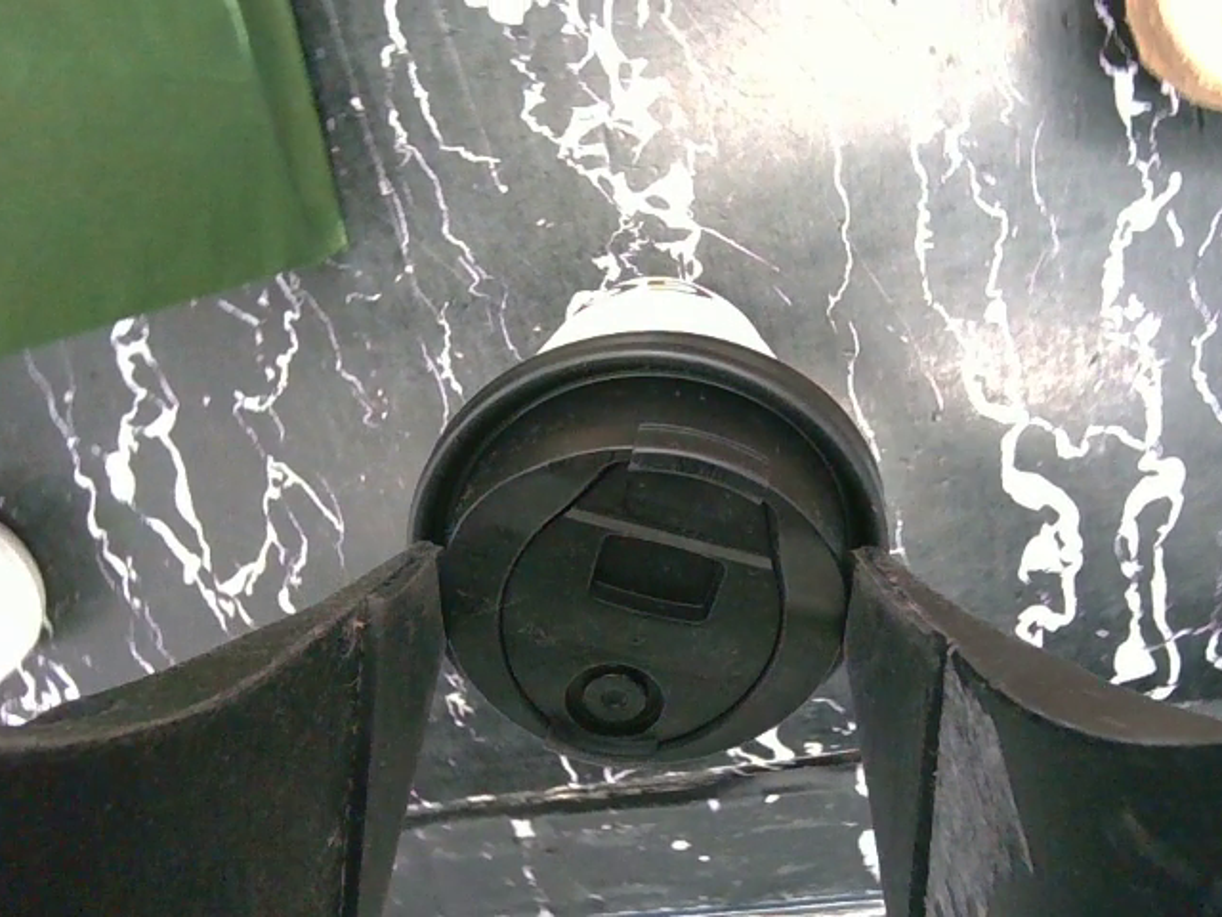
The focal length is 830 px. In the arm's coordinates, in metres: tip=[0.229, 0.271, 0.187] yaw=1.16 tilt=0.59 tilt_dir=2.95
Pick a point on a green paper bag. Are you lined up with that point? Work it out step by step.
Green paper bag: pixel (104, 170)
Where the gripper would land: (643, 564)
Gap right in the image ~ -0.133 m
Gap up in the image ~ 0.071 m
Image right, in the arm's axes = (cos(yaw), sin(yaw)) = (cos(1.16), sin(1.16)) = (0.399, 0.917)
Image up, in the arm's axes = (-sin(yaw), cos(yaw)) = (-0.917, 0.399)
Move = gap right * image right + gap up * image up = -0.133 * (0.399, 0.917) + 0.071 * (-0.917, 0.399) = (-0.118, -0.094) m
Goal = tip + move = (0.229, 0.271) + (-0.118, -0.094) = (0.111, 0.177) m
Distance to move = sqrt((-0.118)**2 + (-0.094)**2) = 0.151 m
Lined up (within 0.02 m)? 0.151 >= 0.02, so no
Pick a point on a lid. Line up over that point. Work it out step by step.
Lid: pixel (648, 501)
Where the gripper would land: (643, 564)
Gap right in the image ~ 0.004 m
Gap up in the image ~ 0.017 m
Image right, in the arm's axes = (cos(yaw), sin(yaw)) = (cos(1.16), sin(1.16)) = (0.399, 0.917)
Image up, in the arm's axes = (-sin(yaw), cos(yaw)) = (-0.917, 0.399)
Move = gap right * image right + gap up * image up = 0.004 * (0.399, 0.917) + 0.017 * (-0.917, 0.399) = (-0.014, 0.010) m
Goal = tip + move = (0.229, 0.271) + (-0.014, 0.010) = (0.215, 0.281) m
Distance to move = sqrt((-0.014)**2 + 0.010**2) = 0.017 m
Lined up to begin with (within 0.02 m)? 0.017 < 0.02, so yes
